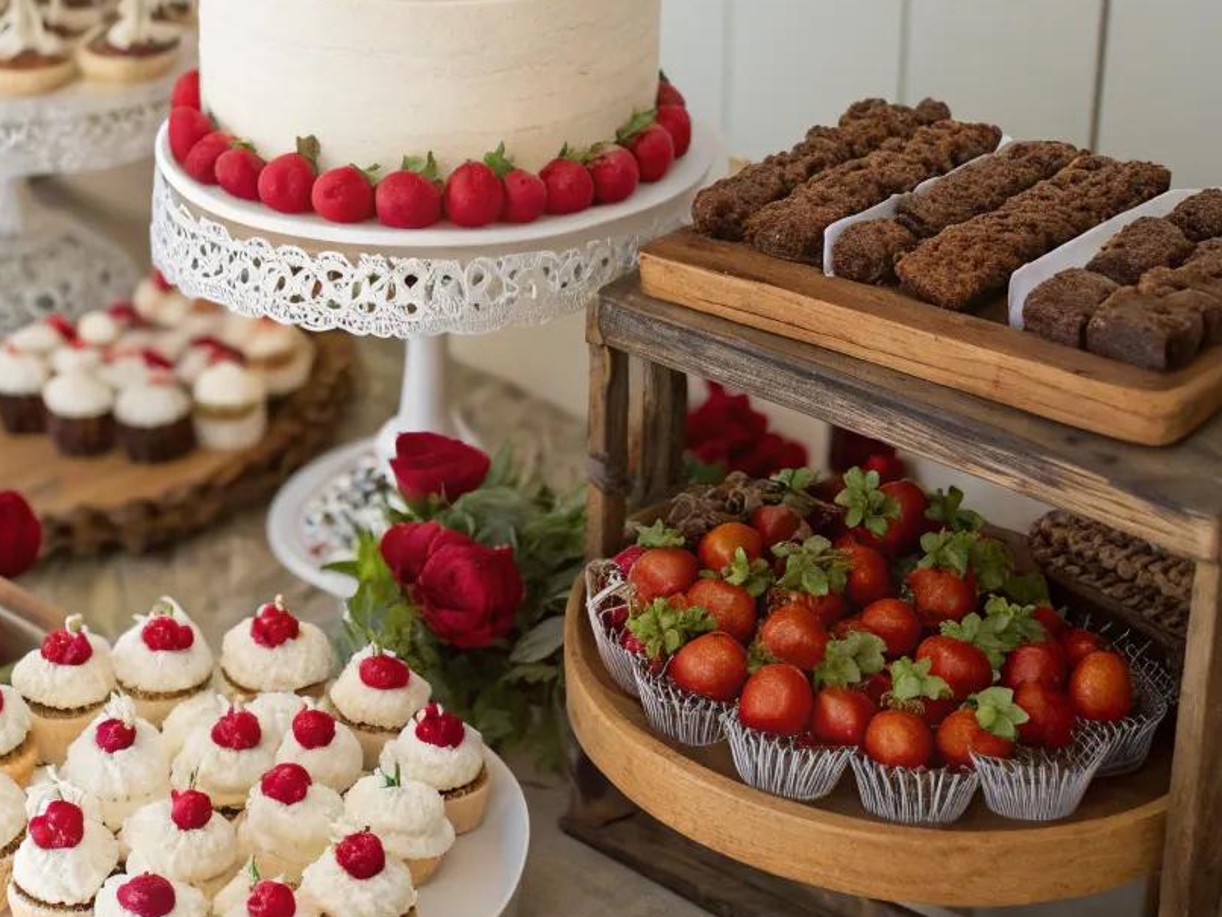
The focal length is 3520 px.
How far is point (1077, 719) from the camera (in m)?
1.545
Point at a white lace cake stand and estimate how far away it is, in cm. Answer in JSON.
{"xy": [390, 306], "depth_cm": 177.1}
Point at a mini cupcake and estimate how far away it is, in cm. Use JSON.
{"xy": [59, 884], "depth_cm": 155.7}
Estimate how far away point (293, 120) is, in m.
1.812
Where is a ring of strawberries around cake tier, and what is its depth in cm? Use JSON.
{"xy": [425, 179], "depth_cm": 178.5}
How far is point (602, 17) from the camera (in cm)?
181.1
